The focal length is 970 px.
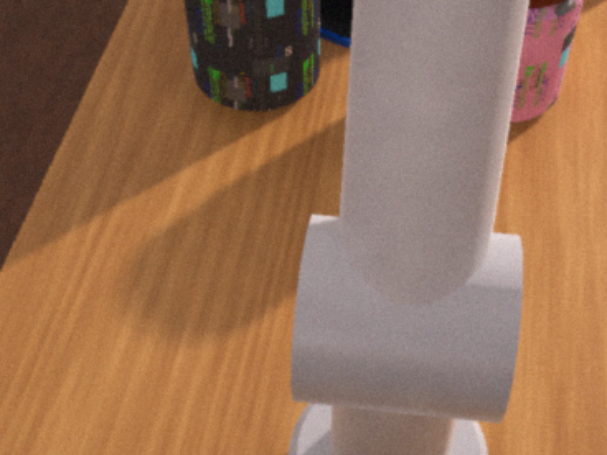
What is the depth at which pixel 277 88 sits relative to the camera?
2.054ft

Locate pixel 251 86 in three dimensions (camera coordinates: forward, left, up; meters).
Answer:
(0.622, 0.032, 0.089)

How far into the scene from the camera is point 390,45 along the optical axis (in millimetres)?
293

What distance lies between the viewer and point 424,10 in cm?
28.3

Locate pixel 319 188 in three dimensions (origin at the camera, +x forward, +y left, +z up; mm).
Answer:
(600, -10, 24)

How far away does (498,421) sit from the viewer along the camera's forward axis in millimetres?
347

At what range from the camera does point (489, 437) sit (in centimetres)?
48.5

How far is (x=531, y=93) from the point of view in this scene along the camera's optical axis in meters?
0.613

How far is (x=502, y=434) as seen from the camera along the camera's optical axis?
486 millimetres

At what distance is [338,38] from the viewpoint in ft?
2.245

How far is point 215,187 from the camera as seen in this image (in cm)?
60.2
